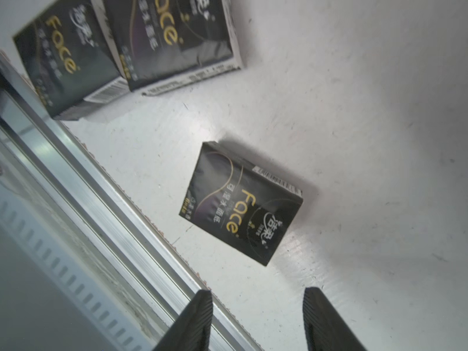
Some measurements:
1. gripper axis vs the box seen at (242, 204): inside 17 millimetres?
(a) No
(b) Yes
a
2. how far left right up down to get on the black packet seen at (66, 53)
(a) left 96 millimetres and down 98 millimetres
(b) right 96 millimetres and down 98 millimetres
(c) left 96 millimetres and up 98 millimetres
(d) right 96 millimetres and up 98 millimetres
c
3. Would the box seen at (242, 204) remain out ahead of the end effector after it moves 15 millimetres forward?
(a) Yes
(b) No
a
4. Compute the distance along the gripper's forward axis from the finger tips to the black packet seen at (66, 53).
(a) 56 millimetres
(b) 27 millimetres
(c) 238 millimetres
(d) 116 millimetres
a
